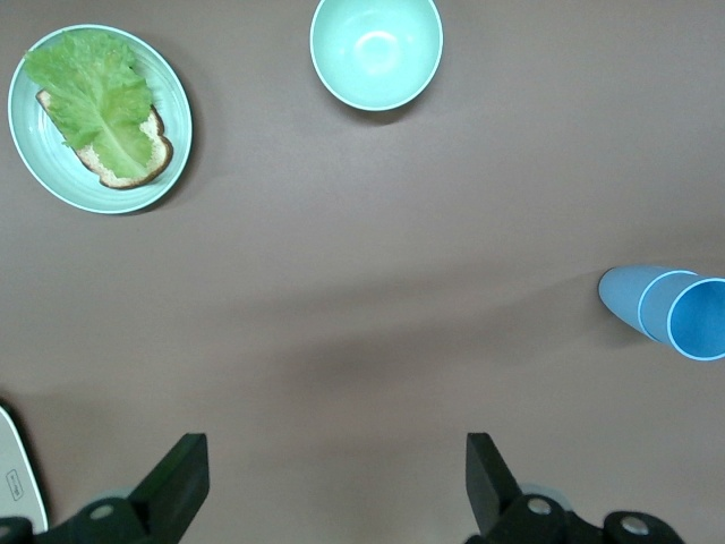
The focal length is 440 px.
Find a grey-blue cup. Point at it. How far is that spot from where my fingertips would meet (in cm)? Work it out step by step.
Where the fingertips would meet: at (338, 442), depth ≈ 16.4 cm
Grey-blue cup: at (673, 305), depth ≈ 40.2 cm
Ahead = object depth − fingertip depth = 40.2 − 16.4 = 23.8 cm
Right of the fingertips ≈ 29.4 cm
Down from the fingertips ≈ -3.6 cm
Distance = √(ahead² + right² + down²) = √(23.8² + 29.4² + (-3.6)²) = 38.0 cm
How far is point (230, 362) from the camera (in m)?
0.55
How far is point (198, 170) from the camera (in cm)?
50.9
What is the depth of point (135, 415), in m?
0.57
